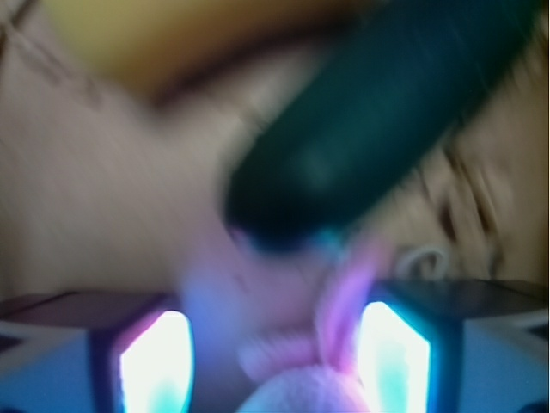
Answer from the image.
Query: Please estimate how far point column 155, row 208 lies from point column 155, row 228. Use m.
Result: 0.004 metres
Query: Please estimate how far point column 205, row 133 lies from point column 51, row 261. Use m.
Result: 0.042 metres
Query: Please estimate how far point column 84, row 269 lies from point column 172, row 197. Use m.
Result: 0.024 metres
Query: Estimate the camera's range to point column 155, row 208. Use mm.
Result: 57 millimetres
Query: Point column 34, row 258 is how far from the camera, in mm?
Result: 57 millimetres
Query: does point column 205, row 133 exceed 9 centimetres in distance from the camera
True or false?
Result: False
